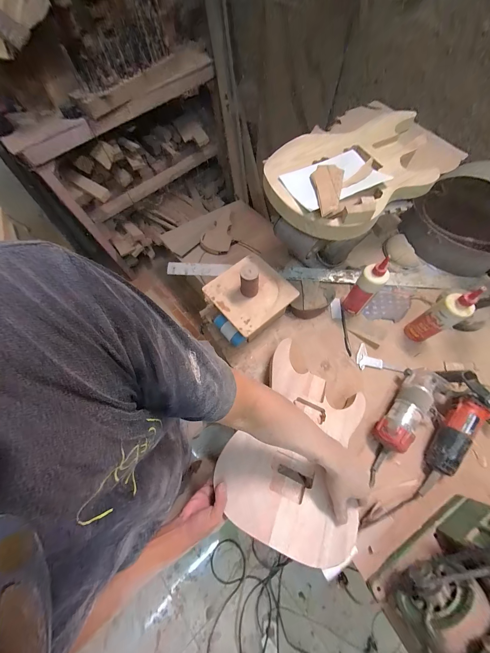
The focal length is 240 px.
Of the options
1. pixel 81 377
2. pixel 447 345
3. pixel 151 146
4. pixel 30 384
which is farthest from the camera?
pixel 151 146

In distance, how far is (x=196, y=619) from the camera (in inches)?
40.37

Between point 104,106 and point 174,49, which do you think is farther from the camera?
point 174,49

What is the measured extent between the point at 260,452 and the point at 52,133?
1355 mm

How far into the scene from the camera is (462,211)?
2.629 feet

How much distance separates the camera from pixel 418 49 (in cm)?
67.2

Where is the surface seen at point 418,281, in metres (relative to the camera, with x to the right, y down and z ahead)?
(0.578, -0.150, 0.790)

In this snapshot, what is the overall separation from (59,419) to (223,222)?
4.806ft

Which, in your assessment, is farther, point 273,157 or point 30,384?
point 273,157

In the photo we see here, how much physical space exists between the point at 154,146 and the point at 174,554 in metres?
1.675

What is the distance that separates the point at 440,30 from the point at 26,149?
1380 millimetres

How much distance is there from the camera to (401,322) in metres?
0.746

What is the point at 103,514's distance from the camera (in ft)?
0.640

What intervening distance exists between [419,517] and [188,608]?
3.747ft

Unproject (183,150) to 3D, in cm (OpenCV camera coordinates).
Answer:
(-35.8, -103.2, 138.8)

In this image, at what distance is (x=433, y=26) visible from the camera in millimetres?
630

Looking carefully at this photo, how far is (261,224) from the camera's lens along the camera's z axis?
1.432 m

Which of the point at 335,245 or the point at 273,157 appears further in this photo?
the point at 335,245

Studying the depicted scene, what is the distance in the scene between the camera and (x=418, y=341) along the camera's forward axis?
27.65 inches

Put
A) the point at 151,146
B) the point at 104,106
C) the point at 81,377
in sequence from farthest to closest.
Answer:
the point at 151,146
the point at 104,106
the point at 81,377

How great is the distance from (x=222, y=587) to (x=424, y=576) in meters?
1.050

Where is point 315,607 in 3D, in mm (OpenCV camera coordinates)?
(300, 1189, 1002)

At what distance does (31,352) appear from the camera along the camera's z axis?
136 millimetres
